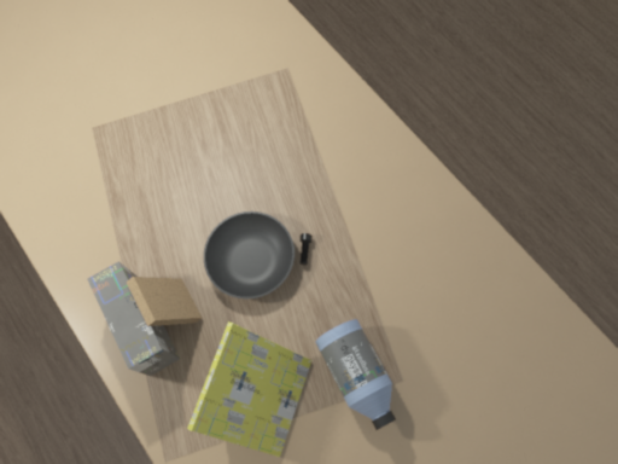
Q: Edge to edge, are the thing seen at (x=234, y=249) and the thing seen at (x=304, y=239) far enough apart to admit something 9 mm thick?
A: yep
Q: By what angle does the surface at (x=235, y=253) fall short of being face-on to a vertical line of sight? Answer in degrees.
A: 0°
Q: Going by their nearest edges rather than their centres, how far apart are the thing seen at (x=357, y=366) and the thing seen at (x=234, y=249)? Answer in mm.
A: 96 mm
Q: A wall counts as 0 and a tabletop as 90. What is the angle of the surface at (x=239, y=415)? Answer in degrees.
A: 41°
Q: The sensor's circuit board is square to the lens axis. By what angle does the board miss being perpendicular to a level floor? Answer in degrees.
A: 70°
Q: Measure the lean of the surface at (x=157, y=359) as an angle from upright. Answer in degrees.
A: 1°
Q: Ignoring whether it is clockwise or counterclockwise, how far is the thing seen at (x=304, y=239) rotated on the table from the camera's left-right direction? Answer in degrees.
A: 85°
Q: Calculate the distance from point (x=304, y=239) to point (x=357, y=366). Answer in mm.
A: 211 mm
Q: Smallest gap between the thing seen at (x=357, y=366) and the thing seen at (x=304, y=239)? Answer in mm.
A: 111 mm
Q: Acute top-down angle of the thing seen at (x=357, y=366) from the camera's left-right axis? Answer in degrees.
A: 63°
